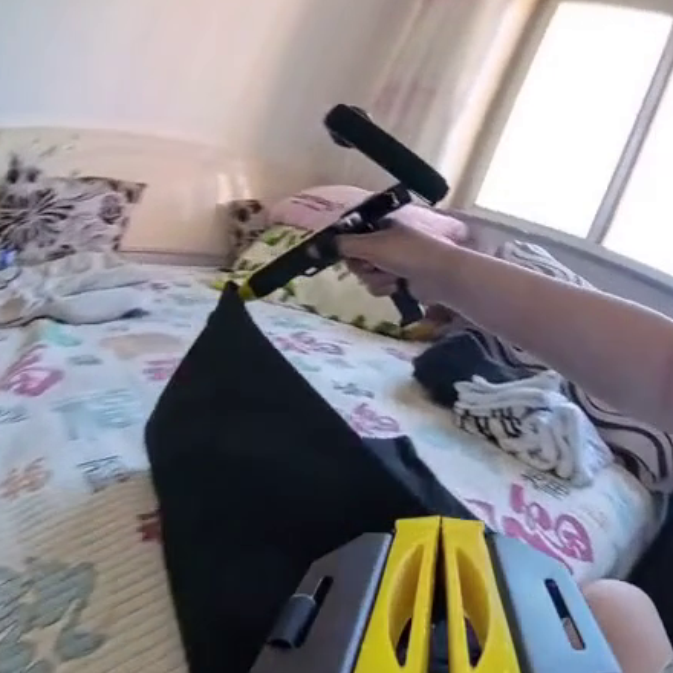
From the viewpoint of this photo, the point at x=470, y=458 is 75.0 cm away.
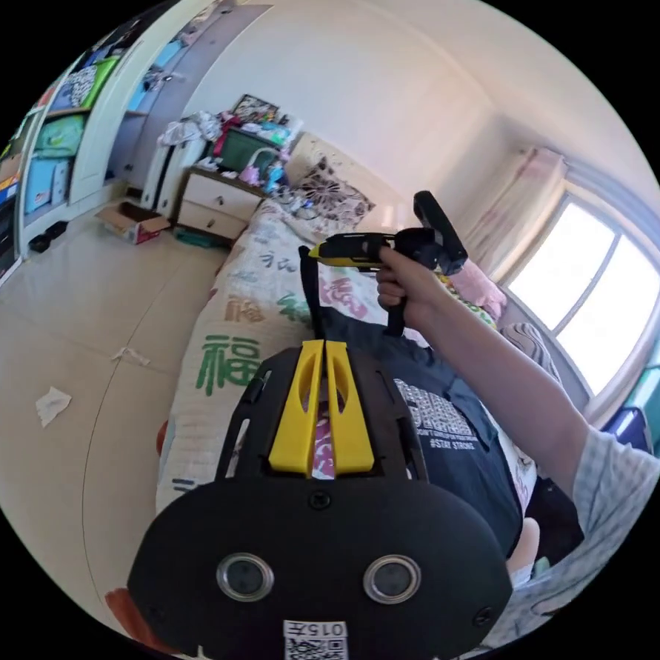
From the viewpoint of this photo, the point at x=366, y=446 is 6.4 cm away.
